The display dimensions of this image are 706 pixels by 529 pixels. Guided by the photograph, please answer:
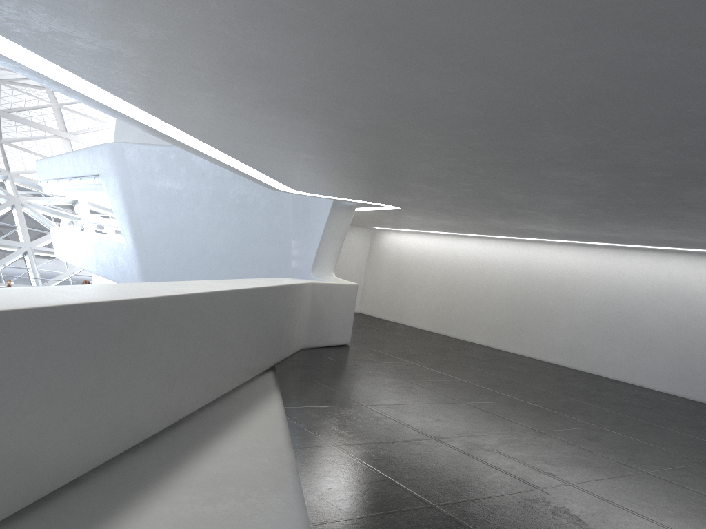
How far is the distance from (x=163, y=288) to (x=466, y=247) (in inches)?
649

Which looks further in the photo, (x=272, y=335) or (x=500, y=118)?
(x=272, y=335)

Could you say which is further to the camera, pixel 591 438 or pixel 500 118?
pixel 591 438

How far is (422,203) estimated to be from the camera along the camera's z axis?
14159 mm

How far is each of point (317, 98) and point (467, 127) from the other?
1.56 meters

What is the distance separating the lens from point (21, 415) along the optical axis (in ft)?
15.8

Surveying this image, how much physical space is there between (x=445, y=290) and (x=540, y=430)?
13.4 metres

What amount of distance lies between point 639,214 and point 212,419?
812 cm

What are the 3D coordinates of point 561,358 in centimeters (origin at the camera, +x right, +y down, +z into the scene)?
(655, 296, 1920)

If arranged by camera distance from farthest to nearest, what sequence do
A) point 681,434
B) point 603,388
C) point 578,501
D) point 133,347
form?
1. point 603,388
2. point 681,434
3. point 578,501
4. point 133,347

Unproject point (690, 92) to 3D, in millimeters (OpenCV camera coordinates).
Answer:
(2443, -1245, 4426)

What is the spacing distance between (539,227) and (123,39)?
12.8 m

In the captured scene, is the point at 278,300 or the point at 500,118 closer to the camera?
the point at 500,118

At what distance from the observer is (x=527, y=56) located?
4.09 metres

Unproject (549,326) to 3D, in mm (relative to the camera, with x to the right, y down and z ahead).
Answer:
(6314, 1986, 19683)

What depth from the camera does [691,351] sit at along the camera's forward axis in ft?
52.9

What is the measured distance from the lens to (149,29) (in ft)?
14.5

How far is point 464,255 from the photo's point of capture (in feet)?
75.3

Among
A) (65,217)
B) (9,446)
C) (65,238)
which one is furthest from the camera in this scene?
(65,217)

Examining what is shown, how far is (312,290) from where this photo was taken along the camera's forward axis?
15195 millimetres

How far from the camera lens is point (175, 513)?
5.50 m

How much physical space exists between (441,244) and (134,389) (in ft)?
60.5

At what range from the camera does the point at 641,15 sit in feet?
10.8
